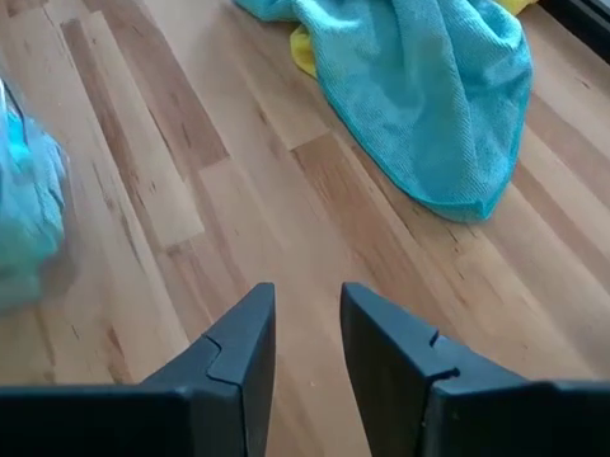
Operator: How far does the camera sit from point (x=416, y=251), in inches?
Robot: 11.9 in, roughly.
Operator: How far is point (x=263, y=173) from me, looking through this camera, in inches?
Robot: 13.0 in from the camera.
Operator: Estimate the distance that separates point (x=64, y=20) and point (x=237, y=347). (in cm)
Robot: approx 46.8 cm
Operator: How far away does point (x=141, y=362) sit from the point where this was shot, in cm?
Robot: 27.3 cm or so.
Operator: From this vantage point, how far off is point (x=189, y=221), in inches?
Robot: Its depth is about 12.3 in.
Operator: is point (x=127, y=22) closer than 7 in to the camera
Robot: No.
